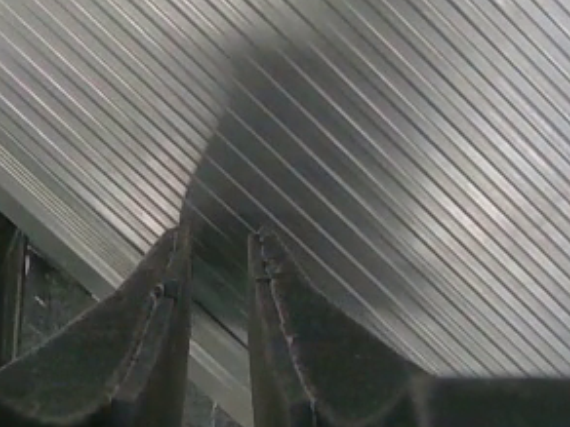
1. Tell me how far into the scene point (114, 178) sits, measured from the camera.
14.8 centimetres
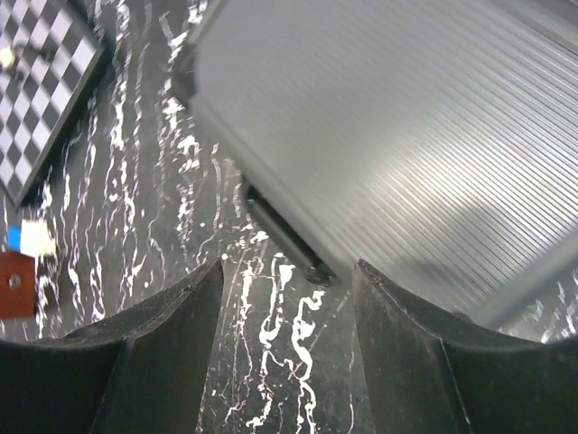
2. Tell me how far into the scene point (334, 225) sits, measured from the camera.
24.9 centimetres
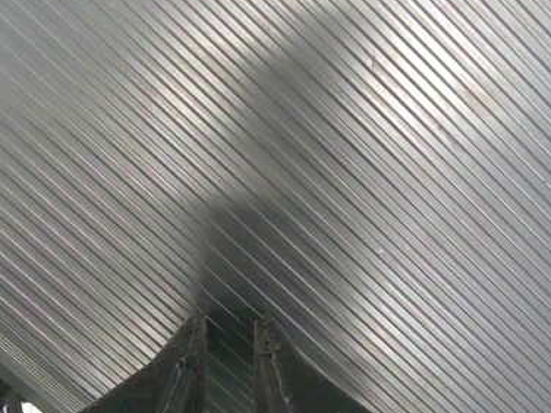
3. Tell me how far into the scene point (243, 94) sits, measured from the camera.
13.7 centimetres
